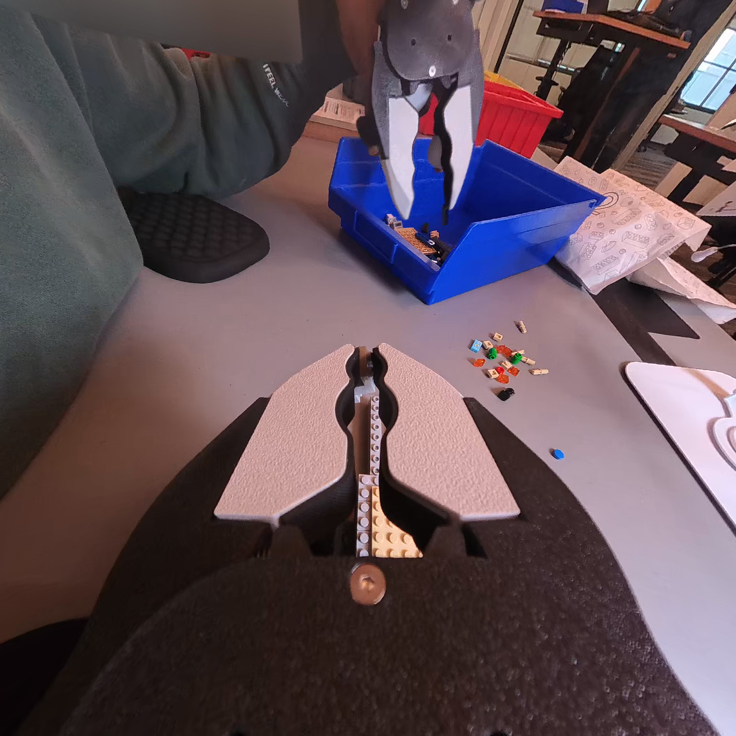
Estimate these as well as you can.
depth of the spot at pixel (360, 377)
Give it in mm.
The depth is 133 millimetres.
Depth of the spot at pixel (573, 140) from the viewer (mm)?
Around 2760 millimetres.
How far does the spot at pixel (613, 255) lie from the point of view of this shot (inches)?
It's about 16.4 inches away.
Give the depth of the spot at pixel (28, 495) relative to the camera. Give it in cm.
I'd estimate 16.9 centimetres.
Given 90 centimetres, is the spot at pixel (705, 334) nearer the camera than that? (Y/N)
Y.
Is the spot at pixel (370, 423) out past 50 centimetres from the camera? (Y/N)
N.
